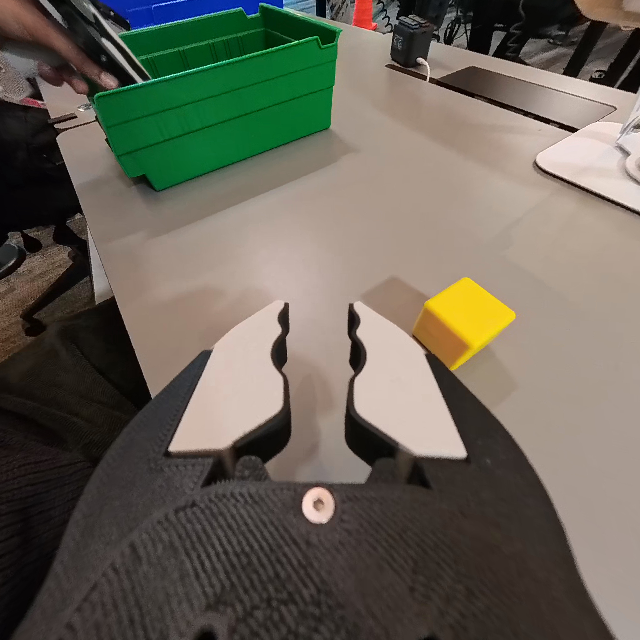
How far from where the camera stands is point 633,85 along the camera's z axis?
1417 mm

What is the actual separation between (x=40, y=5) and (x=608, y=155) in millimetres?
621

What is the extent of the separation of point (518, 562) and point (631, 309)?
28.0 cm

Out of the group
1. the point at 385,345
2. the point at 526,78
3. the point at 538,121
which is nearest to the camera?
the point at 385,345

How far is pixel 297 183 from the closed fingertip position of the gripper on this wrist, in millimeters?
249

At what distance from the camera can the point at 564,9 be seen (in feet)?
4.310

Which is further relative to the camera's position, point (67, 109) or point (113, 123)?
point (67, 109)

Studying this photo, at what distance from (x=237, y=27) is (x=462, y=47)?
3079 mm

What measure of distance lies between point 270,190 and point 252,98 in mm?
104

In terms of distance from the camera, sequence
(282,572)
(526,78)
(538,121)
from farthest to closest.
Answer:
(526,78) → (538,121) → (282,572)

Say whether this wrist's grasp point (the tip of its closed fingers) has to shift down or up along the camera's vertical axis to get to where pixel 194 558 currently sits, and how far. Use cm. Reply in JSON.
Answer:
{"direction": "down", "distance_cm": 4.6}

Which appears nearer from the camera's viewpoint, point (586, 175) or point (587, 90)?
point (586, 175)

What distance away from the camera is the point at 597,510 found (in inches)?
5.86

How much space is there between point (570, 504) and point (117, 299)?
362mm

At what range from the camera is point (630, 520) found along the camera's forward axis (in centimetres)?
14.6

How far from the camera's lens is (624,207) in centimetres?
27.9

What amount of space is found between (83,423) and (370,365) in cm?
30.0

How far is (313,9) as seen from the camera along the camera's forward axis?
3712 mm

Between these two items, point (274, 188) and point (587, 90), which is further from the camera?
point (587, 90)

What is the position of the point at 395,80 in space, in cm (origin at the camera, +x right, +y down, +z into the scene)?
(13.7, -43.6, 48.8)

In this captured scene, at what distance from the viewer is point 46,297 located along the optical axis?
103.3 centimetres

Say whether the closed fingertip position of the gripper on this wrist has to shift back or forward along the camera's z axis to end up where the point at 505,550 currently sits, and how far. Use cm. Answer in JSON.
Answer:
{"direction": "back", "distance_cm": 10.0}

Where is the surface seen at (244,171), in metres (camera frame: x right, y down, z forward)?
(-0.099, -0.195, 0.352)

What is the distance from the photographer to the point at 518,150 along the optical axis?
34.6 cm

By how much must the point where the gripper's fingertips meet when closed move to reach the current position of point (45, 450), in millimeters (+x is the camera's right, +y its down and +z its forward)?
(-220, 112, 71)

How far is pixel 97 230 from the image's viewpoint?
303 millimetres

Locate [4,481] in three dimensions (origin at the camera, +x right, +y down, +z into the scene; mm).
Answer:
(-209, 107, 178)
